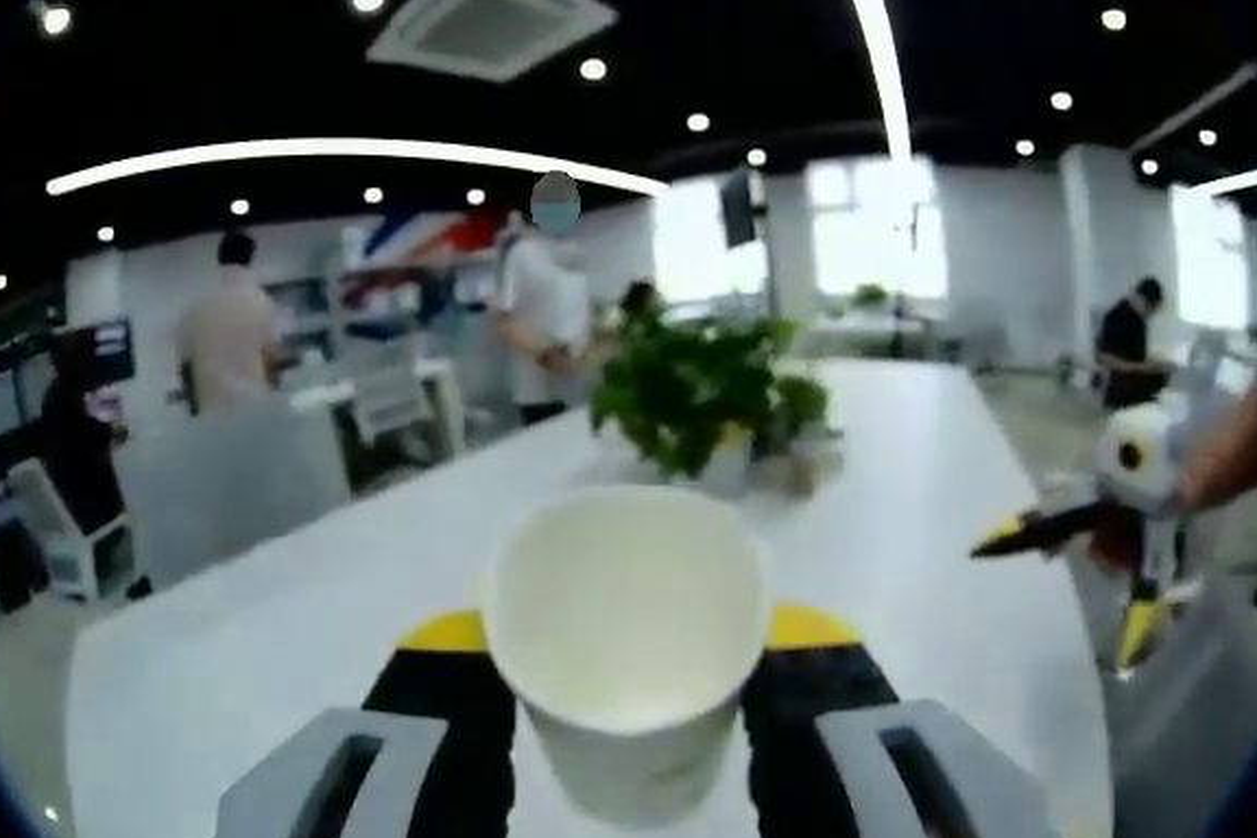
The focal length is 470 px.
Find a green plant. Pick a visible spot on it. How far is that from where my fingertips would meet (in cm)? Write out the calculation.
Where the fingertips would meet: at (603, 590), depth ≈ 12.4 cm
Green plant: at (690, 385), depth ≈ 61.4 cm
Forward = object depth − fingertip depth = 61.4 − 12.4 = 49.0 cm
Right of the fingertips ≈ 10.7 cm
Down from the fingertips ≈ -8.4 cm
Distance = √(forward² + right² + down²) = √(49.0² + 10.7² + (-8.4)²) = 50.9 cm
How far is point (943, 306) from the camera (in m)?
4.104
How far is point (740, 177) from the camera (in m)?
1.811
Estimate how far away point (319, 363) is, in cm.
421.7
